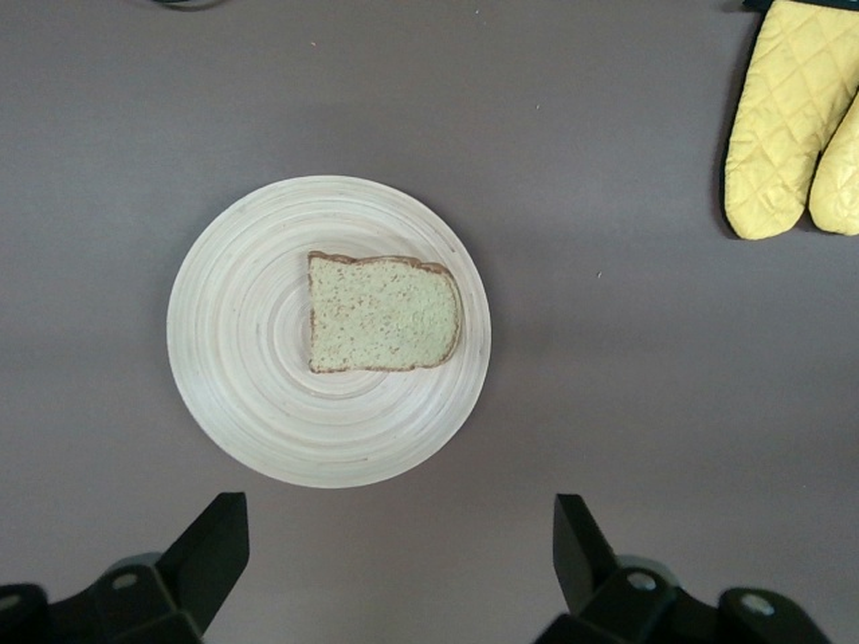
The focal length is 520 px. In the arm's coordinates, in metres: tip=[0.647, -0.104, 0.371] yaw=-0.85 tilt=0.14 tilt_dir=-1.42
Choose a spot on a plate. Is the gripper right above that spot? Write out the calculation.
Plate: at (243, 337)
Spot straight below the gripper: (381, 336)
Gap right in the image ≈ -0.133 m
Gap up in the image ≈ 0.001 m
Image right, in the arm's axes = (cos(yaw), sin(yaw)) = (cos(-0.85), sin(-0.85)) = (0.660, -0.751)
Image up, in the arm's axes = (-sin(yaw), cos(yaw)) = (0.751, 0.660)
Move = gap right * image right + gap up * image up = -0.133 * (0.660, -0.751) + 0.001 * (0.751, 0.660) = (-0.087, 0.101) m
Target = tip + move = (0.647, -0.104) + (-0.087, 0.101) = (0.560, -0.003) m
Length of the move = sqrt((-0.087)^2 + 0.101^2) = 0.133 m
Lined up (within 0.02 m)? 0.133 >= 0.02, so no
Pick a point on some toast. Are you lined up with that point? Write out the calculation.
Toast: at (383, 313)
Spot straight below the gripper: (381, 336)
Gap right in the image ≈ 0.002 m
Gap up in the image ≈ 0.022 m
Image right, in the arm's axes = (cos(yaw), sin(yaw)) = (cos(-0.85), sin(-0.85)) = (0.660, -0.751)
Image up, in the arm's axes = (-sin(yaw), cos(yaw)) = (0.751, 0.660)
Move = gap right * image right + gap up * image up = 0.002 * (0.660, -0.751) + 0.022 * (0.751, 0.660) = (0.018, 0.013) m
Target = tip + move = (0.647, -0.104) + (0.018, 0.013) = (0.665, -0.091) m
Length of the move = sqrt(0.018^2 + 0.013^2) = 0.022 m
Lined up (within 0.02 m)? 0.022 >= 0.02, so no
